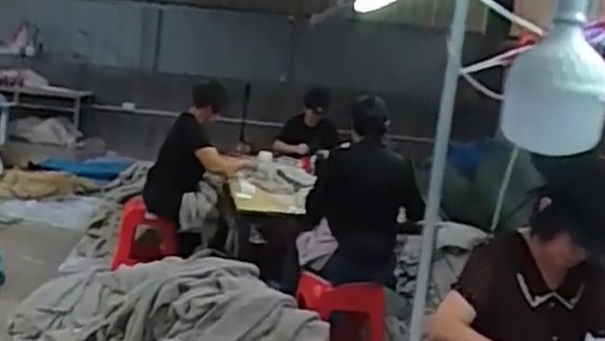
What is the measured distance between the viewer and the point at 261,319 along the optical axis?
7.327 feet

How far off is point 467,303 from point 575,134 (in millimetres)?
983

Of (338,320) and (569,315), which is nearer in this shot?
(569,315)

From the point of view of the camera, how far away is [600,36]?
1.47 metres

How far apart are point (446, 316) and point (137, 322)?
1093mm

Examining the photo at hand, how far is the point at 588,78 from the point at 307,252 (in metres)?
2.09

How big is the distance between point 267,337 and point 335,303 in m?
0.66

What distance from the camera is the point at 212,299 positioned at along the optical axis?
7.757ft

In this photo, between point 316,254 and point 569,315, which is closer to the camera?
point 569,315

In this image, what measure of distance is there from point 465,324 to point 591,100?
1021mm

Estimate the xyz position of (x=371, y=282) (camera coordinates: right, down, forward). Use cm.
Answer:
(27.5, 44.5, 292.5)

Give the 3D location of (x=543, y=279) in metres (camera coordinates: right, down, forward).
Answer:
(0.560, 0.254, 1.720)

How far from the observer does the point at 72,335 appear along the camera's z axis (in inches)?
109.03

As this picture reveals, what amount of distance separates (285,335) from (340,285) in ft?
2.13

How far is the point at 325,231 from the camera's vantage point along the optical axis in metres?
2.83

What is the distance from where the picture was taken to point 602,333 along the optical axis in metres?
1.79

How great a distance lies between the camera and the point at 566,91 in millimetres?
850

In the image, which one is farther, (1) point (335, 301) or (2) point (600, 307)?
(1) point (335, 301)

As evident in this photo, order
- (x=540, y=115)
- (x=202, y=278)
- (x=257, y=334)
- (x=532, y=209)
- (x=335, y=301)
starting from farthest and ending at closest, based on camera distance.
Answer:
(x=335, y=301) → (x=202, y=278) → (x=257, y=334) → (x=532, y=209) → (x=540, y=115)

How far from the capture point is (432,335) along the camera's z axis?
178.3cm

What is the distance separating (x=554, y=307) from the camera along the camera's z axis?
5.779 feet

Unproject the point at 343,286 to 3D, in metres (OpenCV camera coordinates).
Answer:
(0.161, 0.460, 2.896)

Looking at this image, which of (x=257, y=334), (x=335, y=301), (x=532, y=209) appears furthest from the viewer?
(x=335, y=301)
